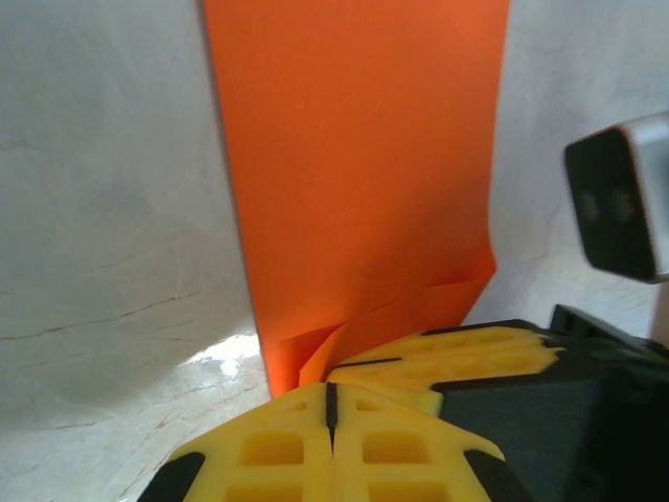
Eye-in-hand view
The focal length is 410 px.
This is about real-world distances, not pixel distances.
[INFO] pixel x=486, y=190 ↔ pixel x=56, y=132 distance: 12.9 cm.
[INFO] pixel x=474, y=108 or pixel x=539, y=289 farther away: Pixel x=539, y=289.
[INFO] depth to pixel x=276, y=90: 9.0 cm.
